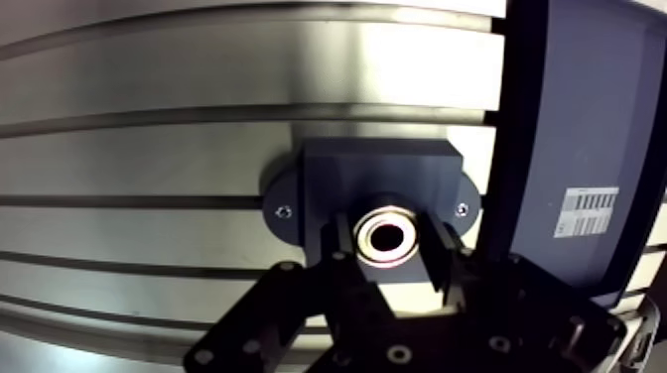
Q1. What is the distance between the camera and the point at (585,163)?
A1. 7.5 inches, roughly.

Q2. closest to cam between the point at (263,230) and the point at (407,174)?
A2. That would be the point at (407,174).

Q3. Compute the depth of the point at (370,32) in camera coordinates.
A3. That's 6.6 inches.

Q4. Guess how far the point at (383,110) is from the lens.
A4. Roughly 7.4 inches.

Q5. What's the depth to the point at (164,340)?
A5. Close to 10.1 inches.

